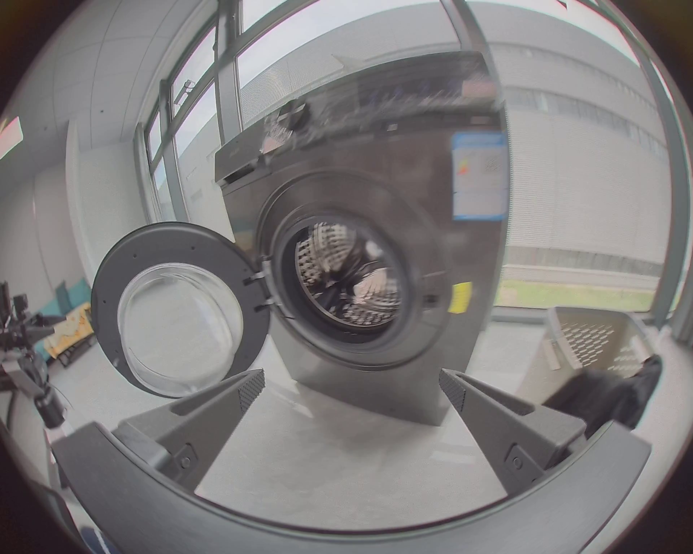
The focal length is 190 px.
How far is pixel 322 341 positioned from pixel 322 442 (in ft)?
1.154

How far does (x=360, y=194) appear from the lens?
0.842ft

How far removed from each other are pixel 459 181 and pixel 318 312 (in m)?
0.437

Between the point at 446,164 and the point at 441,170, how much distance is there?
1.0cm

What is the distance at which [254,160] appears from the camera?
300 mm

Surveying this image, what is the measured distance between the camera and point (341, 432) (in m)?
0.483

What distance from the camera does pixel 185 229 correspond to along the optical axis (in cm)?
29.7

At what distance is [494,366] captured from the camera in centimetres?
57.5

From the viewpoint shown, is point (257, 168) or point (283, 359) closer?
point (257, 168)

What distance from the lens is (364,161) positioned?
0.759ft

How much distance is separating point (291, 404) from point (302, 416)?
2.73 inches

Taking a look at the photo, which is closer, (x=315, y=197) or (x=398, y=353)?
(x=315, y=197)

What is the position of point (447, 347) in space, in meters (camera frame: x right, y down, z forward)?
(0.182, 0.129, 0.304)

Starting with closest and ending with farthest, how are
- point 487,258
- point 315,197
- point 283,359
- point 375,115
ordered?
point 375,115 < point 487,258 < point 315,197 < point 283,359

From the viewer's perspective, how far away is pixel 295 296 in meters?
0.474

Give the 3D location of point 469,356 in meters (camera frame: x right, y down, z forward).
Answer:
(0.226, 0.148, 0.292)

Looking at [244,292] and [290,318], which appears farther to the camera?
[290,318]

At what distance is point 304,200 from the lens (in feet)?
0.998

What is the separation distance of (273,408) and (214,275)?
539 millimetres

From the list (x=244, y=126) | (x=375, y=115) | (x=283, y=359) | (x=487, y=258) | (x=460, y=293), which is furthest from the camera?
(x=244, y=126)

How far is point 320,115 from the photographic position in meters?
0.218

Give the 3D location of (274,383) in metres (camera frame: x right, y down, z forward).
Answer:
(-0.303, 0.445, 0.686)

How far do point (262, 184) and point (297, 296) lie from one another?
11.13 inches
